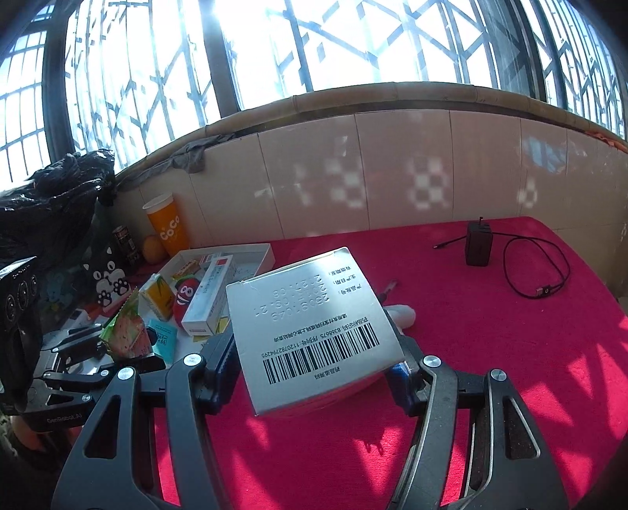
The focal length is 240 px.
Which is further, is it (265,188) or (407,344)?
(265,188)

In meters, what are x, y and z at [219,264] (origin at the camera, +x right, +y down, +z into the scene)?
(-0.162, 0.014, 0.409)

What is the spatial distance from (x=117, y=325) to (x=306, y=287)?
0.139 m

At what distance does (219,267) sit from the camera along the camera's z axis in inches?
15.79

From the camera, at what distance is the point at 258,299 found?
0.080m

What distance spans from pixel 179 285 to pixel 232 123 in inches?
14.19

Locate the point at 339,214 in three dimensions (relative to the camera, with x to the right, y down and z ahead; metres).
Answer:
(0.062, -0.090, 0.516)

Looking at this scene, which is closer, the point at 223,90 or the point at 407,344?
the point at 407,344

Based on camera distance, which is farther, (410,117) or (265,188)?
(265,188)

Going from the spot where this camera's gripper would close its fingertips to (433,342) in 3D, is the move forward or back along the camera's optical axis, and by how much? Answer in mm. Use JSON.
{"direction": "forward", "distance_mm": 122}

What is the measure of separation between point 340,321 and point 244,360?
0.033m

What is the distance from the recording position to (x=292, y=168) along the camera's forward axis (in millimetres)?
475

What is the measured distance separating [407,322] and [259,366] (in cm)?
25.1

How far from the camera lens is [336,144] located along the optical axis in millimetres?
439

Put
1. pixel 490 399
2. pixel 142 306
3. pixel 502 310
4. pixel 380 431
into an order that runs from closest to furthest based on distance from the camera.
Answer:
pixel 490 399
pixel 380 431
pixel 502 310
pixel 142 306

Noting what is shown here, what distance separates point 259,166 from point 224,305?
298mm

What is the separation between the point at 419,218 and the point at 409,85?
0.296 m

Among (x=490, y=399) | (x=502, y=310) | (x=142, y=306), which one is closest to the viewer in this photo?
(x=490, y=399)

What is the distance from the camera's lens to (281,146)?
0.454 m

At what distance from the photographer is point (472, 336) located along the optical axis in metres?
0.238

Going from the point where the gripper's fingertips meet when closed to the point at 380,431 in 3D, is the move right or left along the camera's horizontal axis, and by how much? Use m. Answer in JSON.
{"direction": "right", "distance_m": 0.065}

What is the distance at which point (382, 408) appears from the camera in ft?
0.659

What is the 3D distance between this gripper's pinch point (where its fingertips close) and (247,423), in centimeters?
18.2

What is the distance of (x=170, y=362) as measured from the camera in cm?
27.1

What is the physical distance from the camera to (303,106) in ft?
1.403

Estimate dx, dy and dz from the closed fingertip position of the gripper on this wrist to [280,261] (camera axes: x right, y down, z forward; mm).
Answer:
(-63, -26, 352)

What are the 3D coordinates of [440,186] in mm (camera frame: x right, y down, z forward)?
(273, -148, 445)
